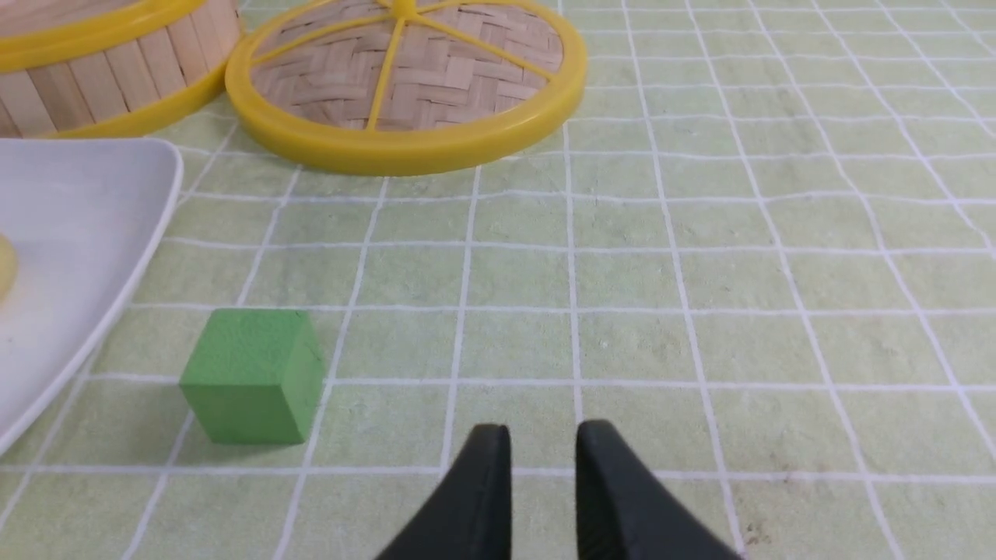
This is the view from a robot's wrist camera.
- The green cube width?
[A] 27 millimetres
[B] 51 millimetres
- B
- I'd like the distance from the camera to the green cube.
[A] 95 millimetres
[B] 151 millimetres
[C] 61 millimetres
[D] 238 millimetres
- D
